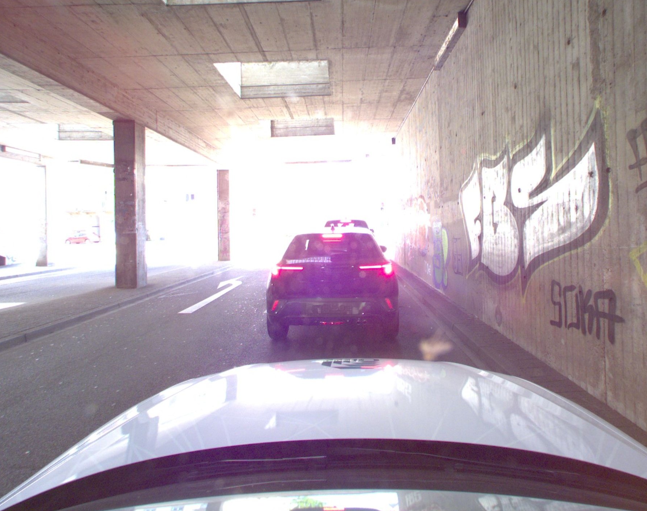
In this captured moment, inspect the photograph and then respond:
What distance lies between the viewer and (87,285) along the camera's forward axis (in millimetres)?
10270

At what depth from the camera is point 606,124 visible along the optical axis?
251cm

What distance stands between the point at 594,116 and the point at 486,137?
2.21 m

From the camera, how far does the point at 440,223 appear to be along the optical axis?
728 centimetres

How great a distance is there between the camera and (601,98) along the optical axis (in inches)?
99.2

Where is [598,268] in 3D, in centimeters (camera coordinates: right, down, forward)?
(223, 10, 273)

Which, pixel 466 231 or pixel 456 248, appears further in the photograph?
pixel 456 248

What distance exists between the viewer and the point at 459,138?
584cm

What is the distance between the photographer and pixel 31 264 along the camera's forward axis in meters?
17.2

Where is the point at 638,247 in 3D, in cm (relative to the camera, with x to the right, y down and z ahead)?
(221, -5, 233)

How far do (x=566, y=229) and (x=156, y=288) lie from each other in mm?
8685

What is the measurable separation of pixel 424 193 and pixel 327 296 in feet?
17.5

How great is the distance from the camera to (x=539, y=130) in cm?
337

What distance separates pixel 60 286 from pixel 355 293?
976cm

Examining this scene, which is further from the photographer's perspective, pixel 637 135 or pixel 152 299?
pixel 152 299

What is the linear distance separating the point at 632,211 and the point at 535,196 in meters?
1.26

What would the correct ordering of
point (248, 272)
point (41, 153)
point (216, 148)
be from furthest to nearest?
point (41, 153) > point (216, 148) > point (248, 272)

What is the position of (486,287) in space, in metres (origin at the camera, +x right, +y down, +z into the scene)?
(2.39, 0.45, 5.05)

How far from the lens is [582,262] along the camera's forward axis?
2.91 m

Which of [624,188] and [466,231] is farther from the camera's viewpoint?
[466,231]

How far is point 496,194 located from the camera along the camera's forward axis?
4.49 metres

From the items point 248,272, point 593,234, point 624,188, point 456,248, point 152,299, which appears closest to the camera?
point 624,188

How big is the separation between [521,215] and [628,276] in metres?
1.61
